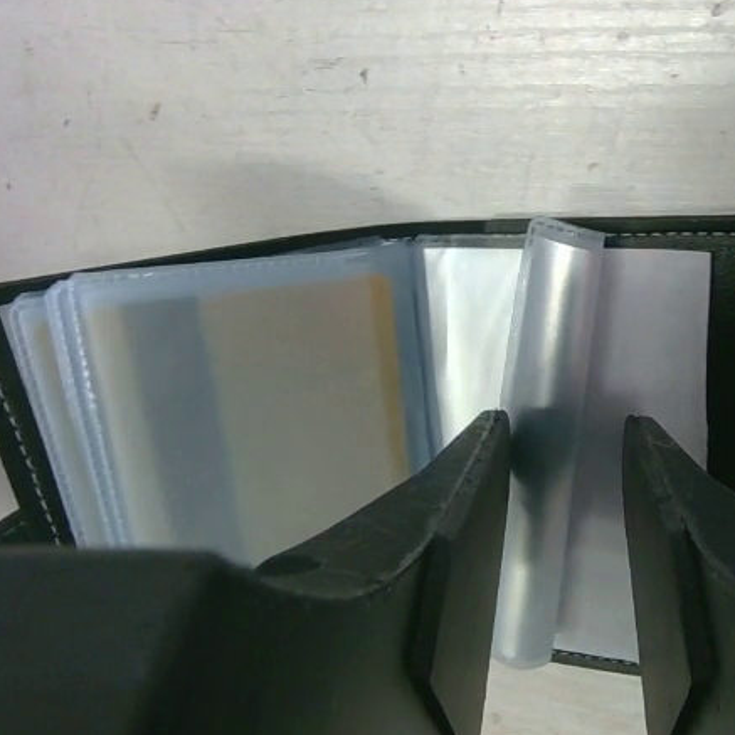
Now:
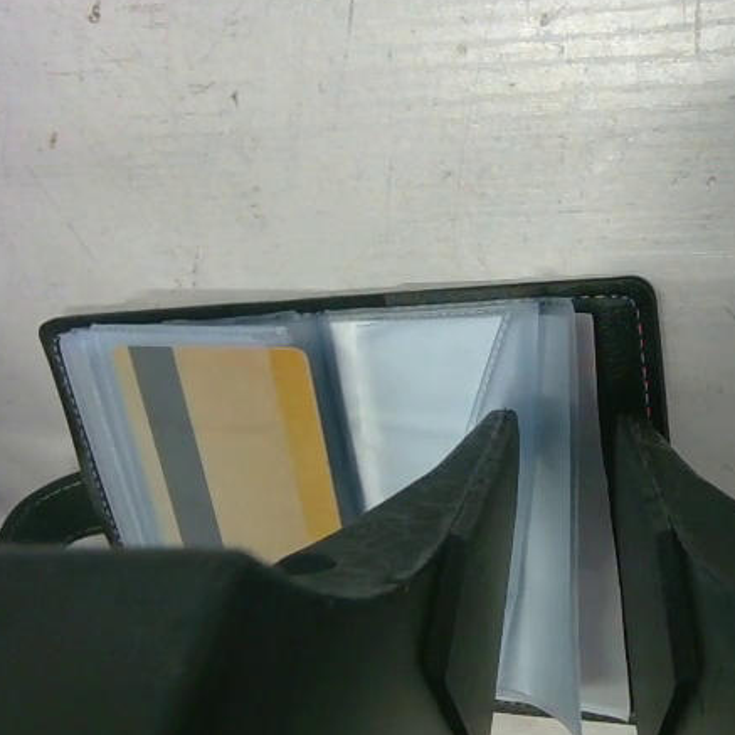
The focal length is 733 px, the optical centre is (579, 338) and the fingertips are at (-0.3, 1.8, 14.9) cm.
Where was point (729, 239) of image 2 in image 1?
out of view
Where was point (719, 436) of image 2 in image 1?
out of view
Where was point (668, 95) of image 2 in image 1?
out of view
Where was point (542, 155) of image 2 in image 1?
[700, 150]
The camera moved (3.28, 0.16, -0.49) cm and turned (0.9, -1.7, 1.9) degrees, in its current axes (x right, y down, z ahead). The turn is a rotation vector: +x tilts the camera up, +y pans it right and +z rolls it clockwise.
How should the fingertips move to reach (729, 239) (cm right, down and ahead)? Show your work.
Match in image 1: out of view, so can't triangulate
Depth by eye: about 13.7 cm
Right of the camera = (x - centre x) * depth / focal length = (729 - 579) * 13.7 / 733 = 2.8 cm
Down from the camera = (y - centre y) * depth / focal length = (239 - 338) * 13.7 / 733 = -1.9 cm
From the fingertips = (right, down, depth) - fingertips = (2.8, -1.9, 13.7) - (-0.3, 1.8, 14.9) = (3.1, -3.7, -1.2) cm
Between the fingers? no
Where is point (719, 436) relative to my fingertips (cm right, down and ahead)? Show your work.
Match in image 1: out of view, so can't triangulate
Depth by eye: about 15.0 cm
Right of the camera = (x - centre x) * depth / focal length = (719 - 579) * 15.0 / 733 = 2.9 cm
Down from the camera = (y - centre y) * depth / focal length = (436 - 338) * 15.0 / 733 = 2.0 cm
From the fingertips = (right, down, depth) - fingertips = (2.9, 2.0, 15.0) - (-0.3, 1.8, 14.9) = (3.2, 0.2, 0.1) cm
Between the fingers? maybe
